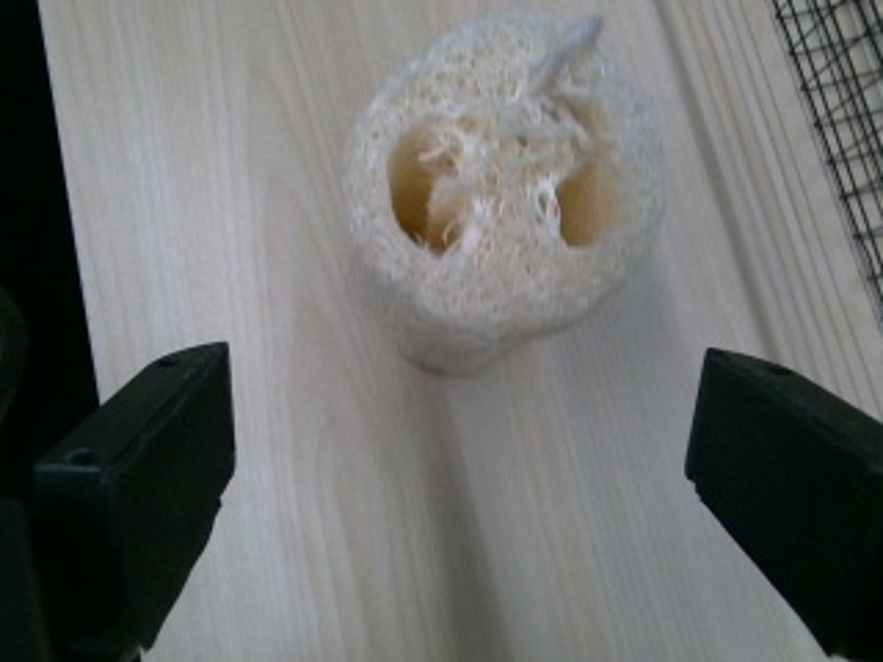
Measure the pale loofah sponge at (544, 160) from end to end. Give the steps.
Actual size ≈ 6.0 cm
Edge pixels: (360, 253), (646, 110)
Size in the image = sqrt((646 - 360)^2 + (253 - 110)^2) = 320 px
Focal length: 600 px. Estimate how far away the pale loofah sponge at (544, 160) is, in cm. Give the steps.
Depth = focal length * actual size / size in the image = 600 * 6.0 / 320 = 11.2 cm
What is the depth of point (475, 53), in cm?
11.2
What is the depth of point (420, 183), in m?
0.12
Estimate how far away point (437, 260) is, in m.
0.11
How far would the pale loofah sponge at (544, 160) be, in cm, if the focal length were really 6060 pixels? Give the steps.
Depth = focal length * actual size / size in the image = 6060 * 6.0 / 320 = 113.6 cm
